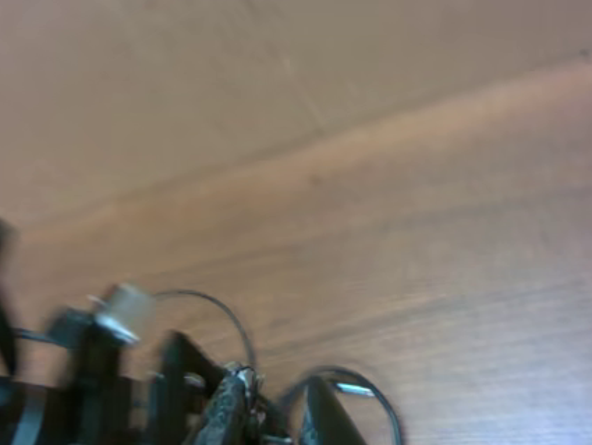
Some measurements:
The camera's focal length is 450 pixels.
**How far into the scene is the point at (578,46), counting from the camera in mm? Reply in plain English.**
Roughly 476 millimeters from the viewpoint.

**In this picture, how far from the camera is the point at (166,158) in mm? Reply in plain English.**
That's 663 millimeters.

**Determine the distance from the point at (166,158) to the point at (514,67). (Unit: mm) Reply in plain English.**
About 466 millimeters.

